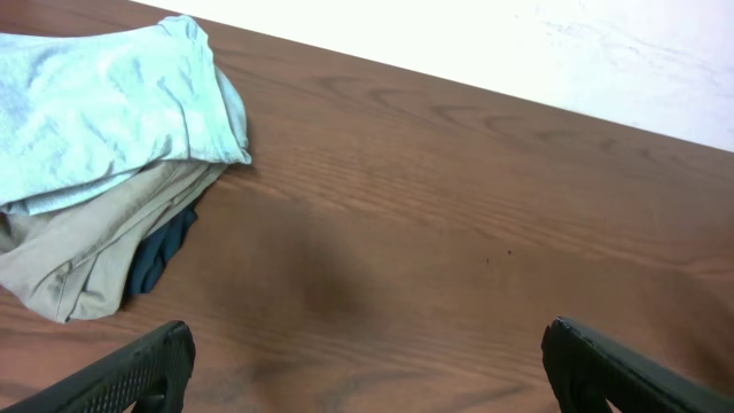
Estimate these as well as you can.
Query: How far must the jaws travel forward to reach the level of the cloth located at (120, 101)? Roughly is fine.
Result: ~10 in
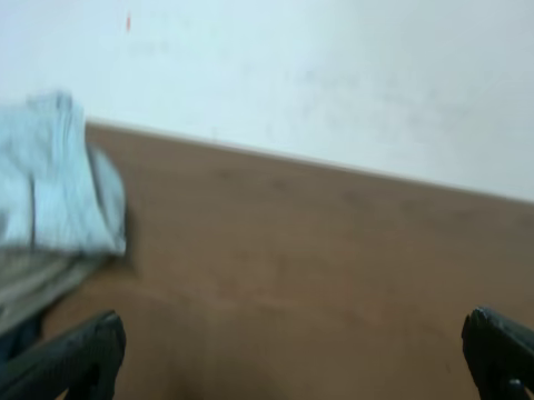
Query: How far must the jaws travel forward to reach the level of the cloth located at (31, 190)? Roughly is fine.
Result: ~6 in
